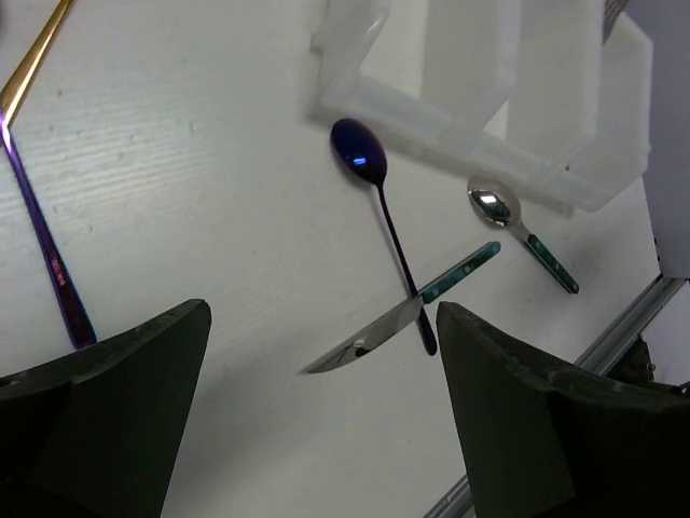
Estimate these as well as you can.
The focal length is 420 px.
the knife at 398,318 distance from lens: 34.2 cm
the purple spoon at 360,149 depth estimate: 31.3 cm
distance from camera to the spot at 297,267: 29.6 cm
the purple spoon at 360,149 ↔ the knife at 398,318 distance: 13.6 cm
3D dist the spot at 346,499 to the spot at 297,267: 18.0 cm
